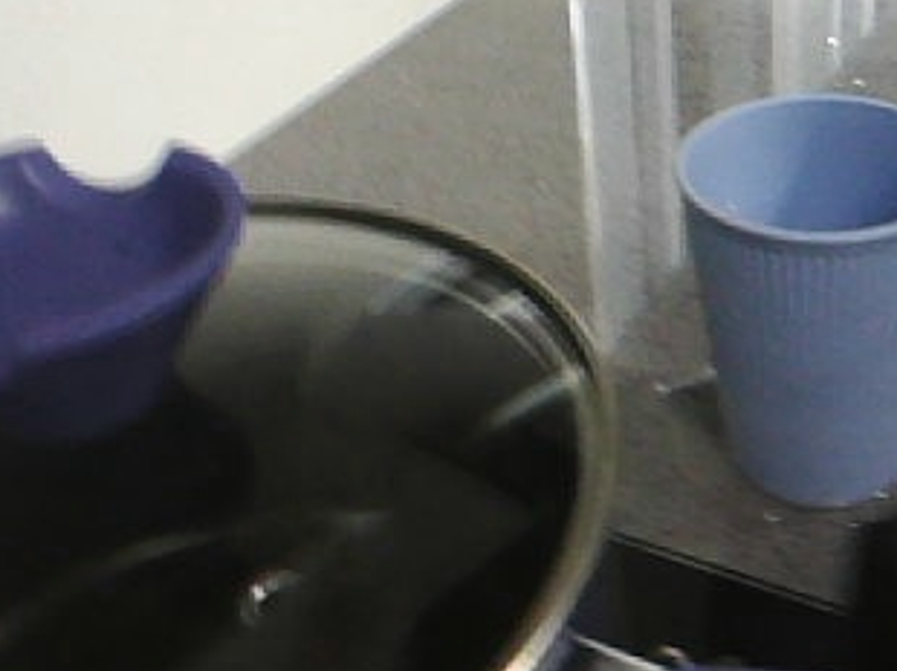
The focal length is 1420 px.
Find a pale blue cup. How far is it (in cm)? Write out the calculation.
Pixel: (820, 198)
Endpoints: (764, 487), (838, 98)
Size in pixels = √((838 - 764)² + (487 - 98)²) = 396 px
True size ≈ 12.2 cm
Depth = focal length × true size / size in pixels = 1420 × 12.2 / 396 = 43.7 cm
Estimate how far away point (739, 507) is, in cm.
43.8
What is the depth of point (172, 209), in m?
0.25
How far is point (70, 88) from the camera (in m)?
0.55
